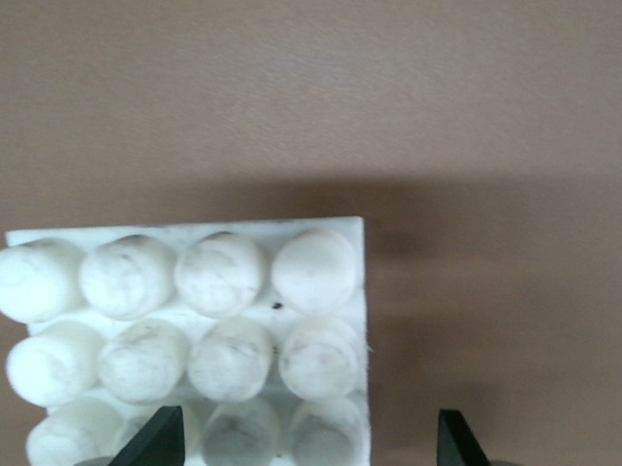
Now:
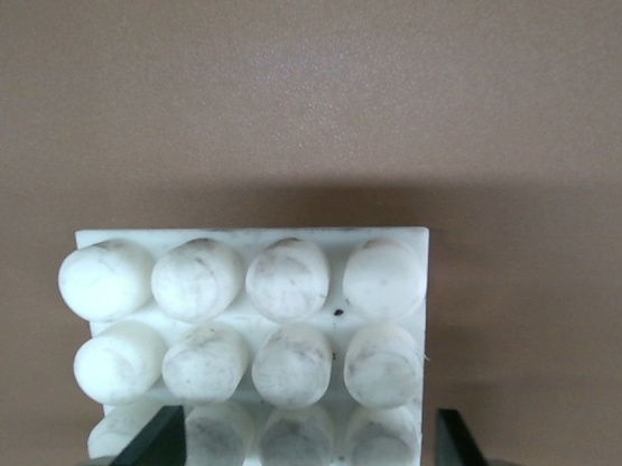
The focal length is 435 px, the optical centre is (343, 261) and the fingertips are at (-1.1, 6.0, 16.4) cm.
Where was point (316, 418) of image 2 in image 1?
[257, 413]
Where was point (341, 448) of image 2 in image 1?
[283, 442]
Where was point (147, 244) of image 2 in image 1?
[80, 243]
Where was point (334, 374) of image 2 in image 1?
[273, 368]
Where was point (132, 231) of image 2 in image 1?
[65, 230]
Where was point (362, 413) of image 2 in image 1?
[304, 407]
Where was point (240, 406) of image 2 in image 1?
[184, 403]
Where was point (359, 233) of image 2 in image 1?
[292, 225]
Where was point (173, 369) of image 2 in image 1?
[106, 367]
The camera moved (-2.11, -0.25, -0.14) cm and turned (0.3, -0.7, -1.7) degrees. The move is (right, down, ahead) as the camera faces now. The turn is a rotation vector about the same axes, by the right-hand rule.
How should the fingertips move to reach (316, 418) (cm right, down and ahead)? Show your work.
Same point in image 1: (257, 413)
Lens distortion: small
Without the rotation = (257, 413) rotated by (-0.3, 0.7, 1.7) degrees = (258, 413)
Disparity in x = 258 - 316 = -58 px
Pixels from centre = 258 - 343 = -85 px
Depth = (focal length · move right - pixels from centre · move ahead) / disparity = (435 · (-2.11) - (-85) · (-0.14)) / (-58) = (-917.85 - 11.9) / (-58) = -929.75 / (-58) = 16.0 cm
Right of the camera = (x - centre x) · depth / focal length = (316 - 343) · 16.0 / 435 = -1.0 cm
Down from the camera = (y - centre y) · depth / focal length = (418 - 261) · 16.0 / 435 = 5.8 cm
From the fingertips = (right, down, depth) - fingertips = (-1.0, 5.8, 16.0) - (-1.1, 6.0, 16.4) = (0.1, -0.2, -0.4) cm
Between the fingers? yes
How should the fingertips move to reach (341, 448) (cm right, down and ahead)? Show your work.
Same point in image 1: (283, 442)
Lens distortion: small
Without the rotation = (283, 442) rotated by (-0.3, 0.7, 1.7) degrees = (283, 443)
Disparity in x = 283 - 341 = -58 px
Pixels from centre = 283 - 343 = -60 px
Depth = (focal length · move right - pixels from centre · move ahead) / disparity = (435 · (-2.11) - (-60) · (-0.14)) / (-58) = (-917.85 - 8.4) / (-58) = -926.25 / (-58) = 16.0 cm
Right of the camera = (x - centre x) · depth / focal length = (341 - 343) · 16.0 / 435 = -0.1 cm
Down from the camera = (y - centre y) · depth / focal length = (448 - 261) · 16.0 / 435 = 6.9 cm
From the fingertips = (right, down, depth) - fingertips = (-0.1, 6.9, 16.0) - (-1.1, 6.0, 16.4) = (1.0, 0.9, -0.4) cm
Between the fingers? yes
